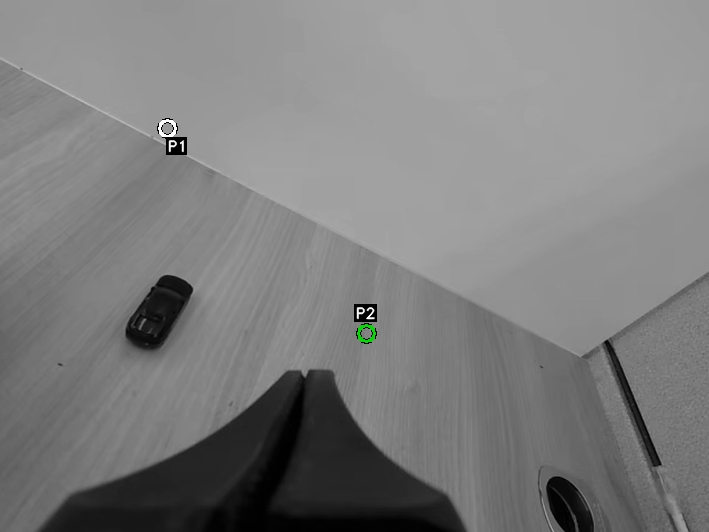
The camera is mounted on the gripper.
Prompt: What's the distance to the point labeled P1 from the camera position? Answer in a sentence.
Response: The range from the camera to the point labeled P1 is 457mm.

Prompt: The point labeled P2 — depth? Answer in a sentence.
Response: The point labeled P2 has a depth from the camera of 425mm.

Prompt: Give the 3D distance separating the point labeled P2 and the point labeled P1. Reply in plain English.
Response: Straight-line distance, the point labeled P2 to the point labeled P1: 303mm.

